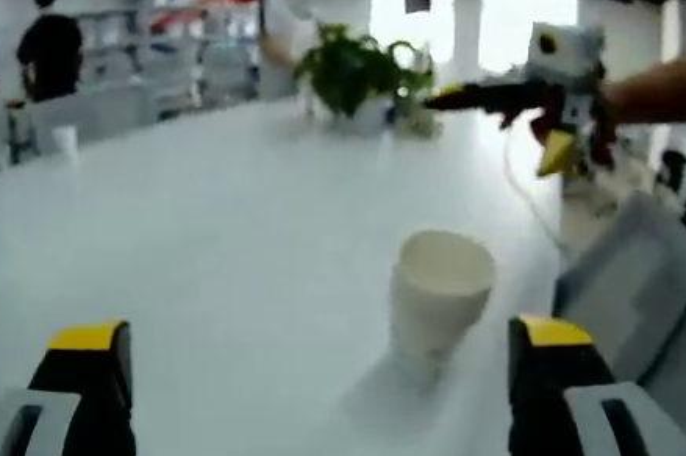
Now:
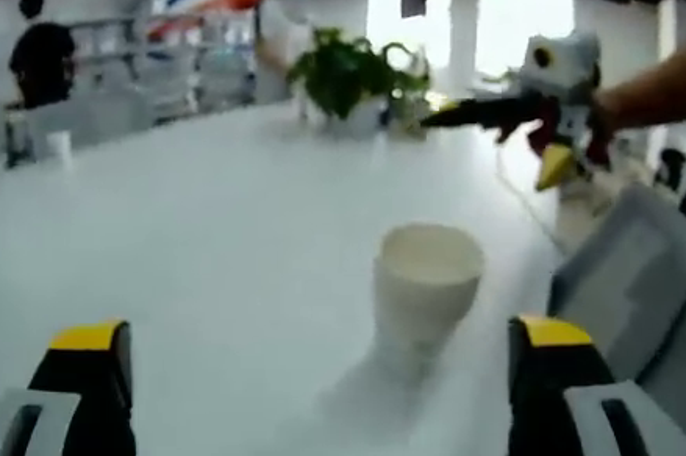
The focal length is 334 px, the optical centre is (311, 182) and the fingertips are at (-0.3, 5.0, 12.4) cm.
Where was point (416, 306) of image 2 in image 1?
[431, 315]
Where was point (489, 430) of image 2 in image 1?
[490, 431]
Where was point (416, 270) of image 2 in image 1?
[433, 282]
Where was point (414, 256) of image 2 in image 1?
[431, 269]
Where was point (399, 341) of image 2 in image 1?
[414, 348]
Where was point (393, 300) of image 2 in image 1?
[409, 308]
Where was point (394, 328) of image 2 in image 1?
[410, 336]
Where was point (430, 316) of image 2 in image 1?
[444, 324]
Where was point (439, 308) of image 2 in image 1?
[453, 317]
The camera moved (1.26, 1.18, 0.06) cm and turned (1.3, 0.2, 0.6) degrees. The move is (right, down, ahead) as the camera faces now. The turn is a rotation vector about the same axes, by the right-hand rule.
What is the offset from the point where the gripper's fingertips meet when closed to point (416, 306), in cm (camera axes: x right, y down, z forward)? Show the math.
Same point in image 1: (431, 315)
Lens distortion: too large to triangulate
Depth ≈ 18.5 cm
Right of the camera ≈ 6.3 cm
Down from the camera ≈ 7.5 cm
Offset = (right, down, depth) - fingertips = (6.3, 7.5, 18.5) - (-0.3, 5.0, 12.4) = (6.6, 2.5, 6.1) cm
Between the fingers? no
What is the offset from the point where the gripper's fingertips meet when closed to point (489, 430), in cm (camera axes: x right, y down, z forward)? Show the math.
Same point in image 1: (490, 431)
Lens distortion: too large to triangulate
Depth ≈ 16.7 cm
Right of the camera ≈ 13.0 cm
Down from the camera ≈ 18.1 cm
Offset = (right, down, depth) - fingertips = (13.0, 18.1, 16.7) - (-0.3, 5.0, 12.4) = (13.3, 13.1, 4.3) cm
Between the fingers? no
